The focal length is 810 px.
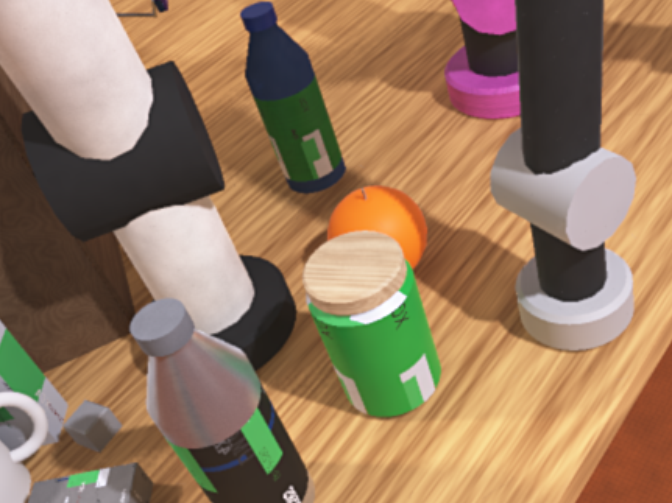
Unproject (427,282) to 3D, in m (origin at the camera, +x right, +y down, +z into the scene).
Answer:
(0.075, 0.025, 0.653)

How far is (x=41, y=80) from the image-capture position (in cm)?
46.4

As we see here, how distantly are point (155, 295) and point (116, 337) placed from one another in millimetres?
114

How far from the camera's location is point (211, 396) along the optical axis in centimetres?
43.6

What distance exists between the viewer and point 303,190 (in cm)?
79.5

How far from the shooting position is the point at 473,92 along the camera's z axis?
79.0cm

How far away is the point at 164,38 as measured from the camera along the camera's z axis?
1.19m

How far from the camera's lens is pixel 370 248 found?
0.52 m

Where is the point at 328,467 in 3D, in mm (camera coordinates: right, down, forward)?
(-5, 147, 545)

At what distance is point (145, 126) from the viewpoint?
516mm

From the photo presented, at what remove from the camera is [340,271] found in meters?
0.51

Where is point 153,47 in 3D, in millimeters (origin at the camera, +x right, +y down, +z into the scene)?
(-257, -289, 1171)

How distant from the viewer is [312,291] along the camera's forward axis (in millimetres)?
502
